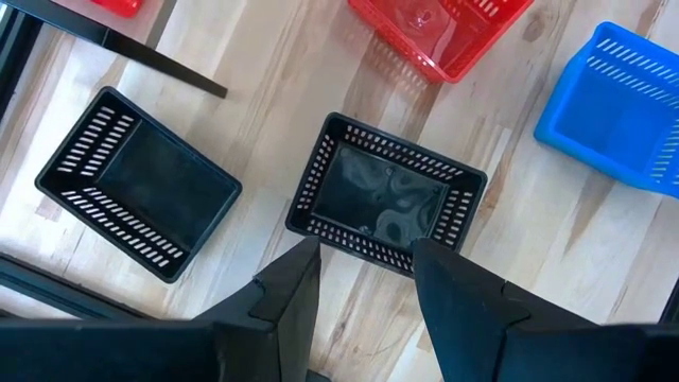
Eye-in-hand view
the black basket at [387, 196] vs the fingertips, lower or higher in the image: higher
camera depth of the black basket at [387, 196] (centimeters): 36.5
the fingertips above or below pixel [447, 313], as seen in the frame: above
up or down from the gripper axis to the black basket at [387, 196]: down
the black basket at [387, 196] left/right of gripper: right
